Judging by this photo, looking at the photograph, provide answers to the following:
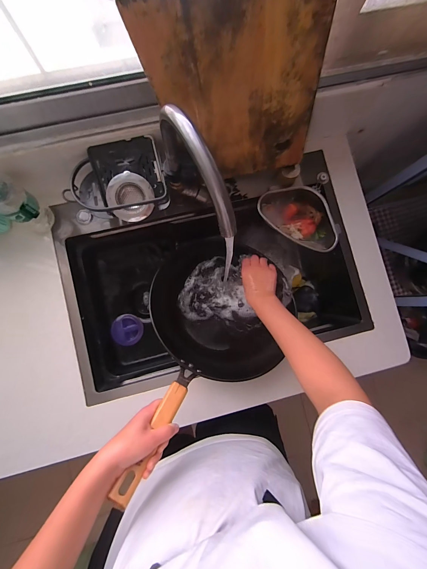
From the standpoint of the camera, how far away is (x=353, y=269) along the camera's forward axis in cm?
61.8

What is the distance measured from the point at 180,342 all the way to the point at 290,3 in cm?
52.4

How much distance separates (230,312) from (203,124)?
0.39m

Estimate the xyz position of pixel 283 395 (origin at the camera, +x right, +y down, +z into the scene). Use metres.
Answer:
(0.155, 0.246, 0.566)

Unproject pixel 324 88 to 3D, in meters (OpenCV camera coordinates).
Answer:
(0.209, -0.367, 0.480)

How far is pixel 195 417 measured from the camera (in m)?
0.57

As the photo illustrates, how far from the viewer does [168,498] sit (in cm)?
37.9

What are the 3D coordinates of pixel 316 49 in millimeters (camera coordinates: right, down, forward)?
(140, -320, 348)

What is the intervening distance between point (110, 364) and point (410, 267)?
109.0cm

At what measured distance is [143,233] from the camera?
2.261 ft

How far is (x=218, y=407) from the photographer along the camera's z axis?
0.59 m

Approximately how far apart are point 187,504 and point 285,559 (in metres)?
0.20

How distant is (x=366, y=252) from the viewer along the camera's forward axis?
61.5cm

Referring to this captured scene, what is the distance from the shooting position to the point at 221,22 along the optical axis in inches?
12.01

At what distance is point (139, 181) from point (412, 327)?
4.570 feet

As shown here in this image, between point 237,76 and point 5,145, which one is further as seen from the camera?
point 5,145

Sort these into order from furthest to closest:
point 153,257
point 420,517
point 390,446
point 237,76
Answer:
point 153,257, point 237,76, point 390,446, point 420,517

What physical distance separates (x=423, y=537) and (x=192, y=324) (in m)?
0.47

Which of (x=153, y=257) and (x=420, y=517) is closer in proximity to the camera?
(x=420, y=517)

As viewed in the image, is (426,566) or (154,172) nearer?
(426,566)

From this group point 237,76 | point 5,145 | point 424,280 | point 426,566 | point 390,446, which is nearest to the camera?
point 426,566

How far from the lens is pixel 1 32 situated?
386 millimetres

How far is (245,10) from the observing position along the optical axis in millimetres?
297
